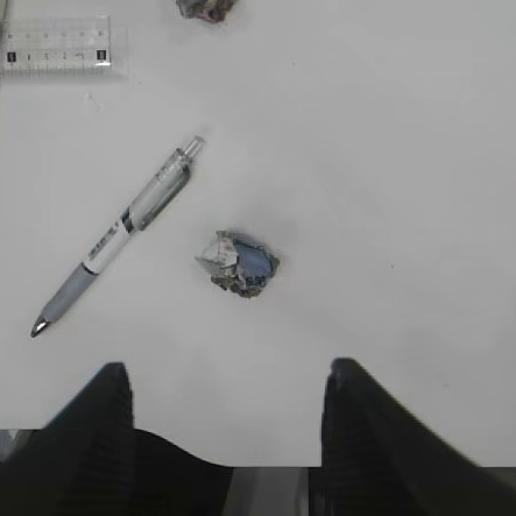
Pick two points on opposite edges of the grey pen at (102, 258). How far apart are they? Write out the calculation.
Physical size ≈ 14.8 cm
Opposite edges: (37, 335), (203, 141)
Size in the image = √((203 − 37)² + (335 − 141)²) = 255 px
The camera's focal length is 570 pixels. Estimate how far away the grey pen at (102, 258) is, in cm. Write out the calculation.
Depth = focal length × physical size ÷ size in the image = 570 × 14.8 ÷ 255 = 33.1 cm
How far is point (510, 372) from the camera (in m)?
0.301
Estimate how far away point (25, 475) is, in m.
0.077
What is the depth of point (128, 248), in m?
0.323
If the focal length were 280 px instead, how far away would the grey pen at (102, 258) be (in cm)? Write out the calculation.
Depth = focal length × physical size ÷ size in the image = 280 × 14.8 ÷ 255 = 16.3 cm
